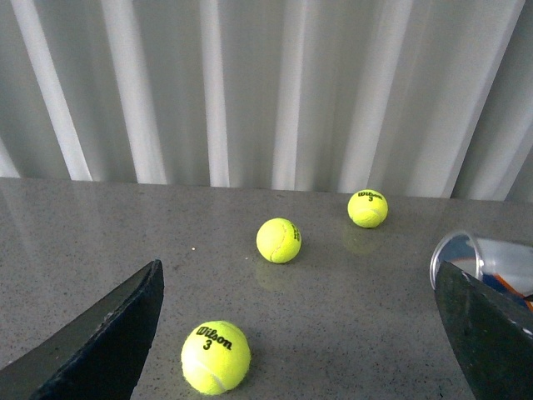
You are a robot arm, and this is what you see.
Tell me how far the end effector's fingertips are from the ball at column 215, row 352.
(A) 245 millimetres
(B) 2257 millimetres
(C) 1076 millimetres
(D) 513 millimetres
A
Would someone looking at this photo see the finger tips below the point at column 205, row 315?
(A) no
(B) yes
A
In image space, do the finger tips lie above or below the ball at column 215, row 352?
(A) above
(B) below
A
